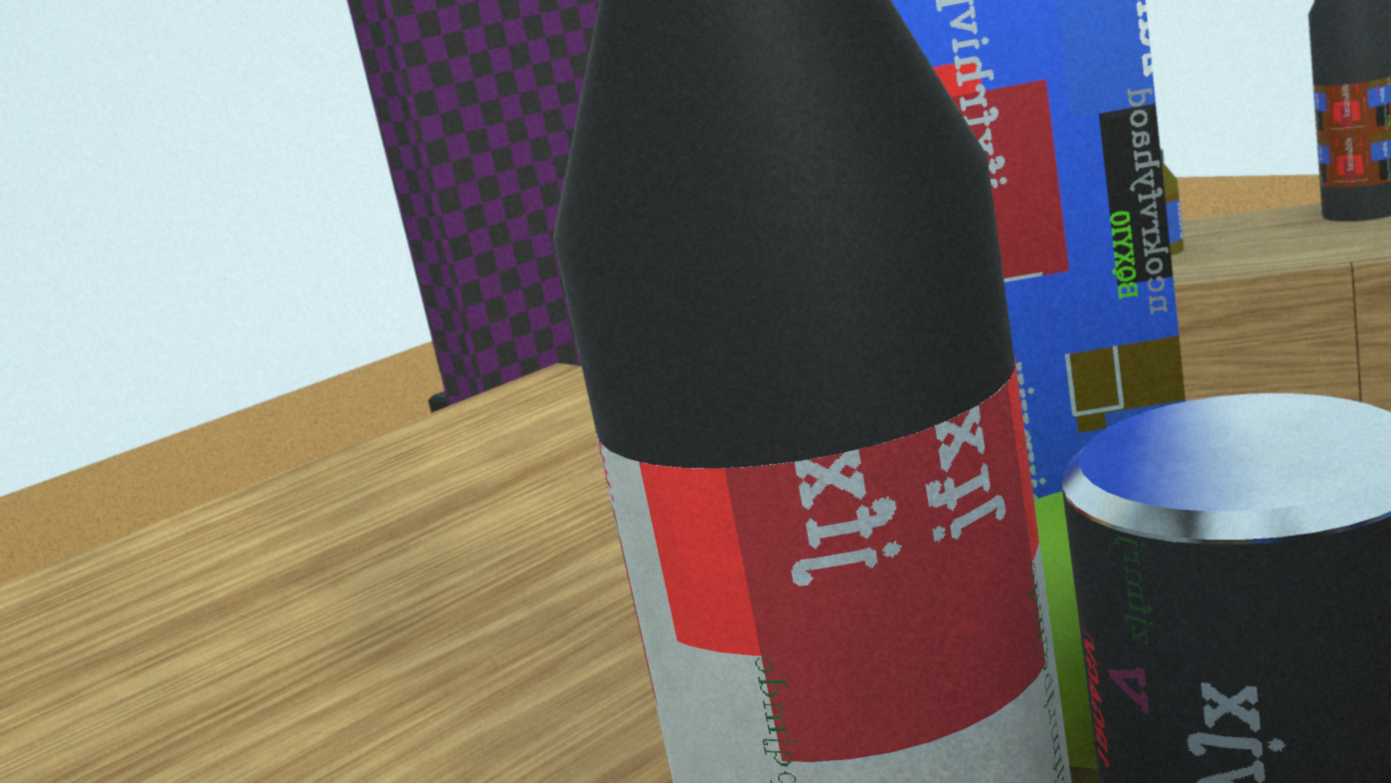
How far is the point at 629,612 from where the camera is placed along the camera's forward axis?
54.9cm

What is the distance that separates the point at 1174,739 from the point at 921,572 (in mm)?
93

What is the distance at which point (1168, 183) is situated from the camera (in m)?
1.646

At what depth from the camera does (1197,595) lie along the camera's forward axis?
28.0cm

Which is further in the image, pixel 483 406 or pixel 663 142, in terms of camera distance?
pixel 483 406

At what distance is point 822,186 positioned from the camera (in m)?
0.219

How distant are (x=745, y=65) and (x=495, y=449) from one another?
573mm

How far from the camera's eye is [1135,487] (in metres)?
0.294

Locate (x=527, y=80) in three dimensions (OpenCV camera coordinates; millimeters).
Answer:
(-153, -283, 1333)

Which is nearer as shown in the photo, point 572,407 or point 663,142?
point 663,142

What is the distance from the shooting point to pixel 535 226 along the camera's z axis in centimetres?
135.3

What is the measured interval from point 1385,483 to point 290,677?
40.5cm

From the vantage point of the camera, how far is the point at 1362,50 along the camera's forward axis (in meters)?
1.596

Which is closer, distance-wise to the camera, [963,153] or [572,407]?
[963,153]

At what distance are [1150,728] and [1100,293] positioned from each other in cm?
14.9

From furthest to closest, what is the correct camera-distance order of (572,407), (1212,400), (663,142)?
1. (572,407)
2. (1212,400)
3. (663,142)

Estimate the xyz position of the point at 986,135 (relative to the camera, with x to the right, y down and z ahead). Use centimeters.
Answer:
(7.9, -7.0, 39.9)

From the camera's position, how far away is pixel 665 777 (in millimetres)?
433

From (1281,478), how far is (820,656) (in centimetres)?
10.8

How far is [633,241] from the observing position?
22.6cm

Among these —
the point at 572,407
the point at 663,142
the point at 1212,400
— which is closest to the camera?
the point at 663,142

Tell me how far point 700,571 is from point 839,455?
0.032m

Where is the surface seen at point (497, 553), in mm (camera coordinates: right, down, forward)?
(-86, 70, 632)
